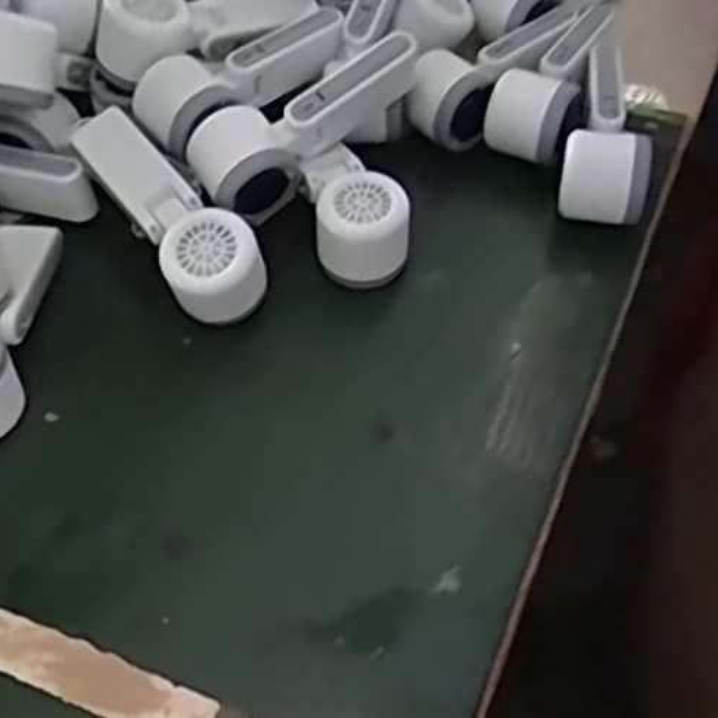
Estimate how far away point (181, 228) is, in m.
0.58
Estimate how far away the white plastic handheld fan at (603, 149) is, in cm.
68.3
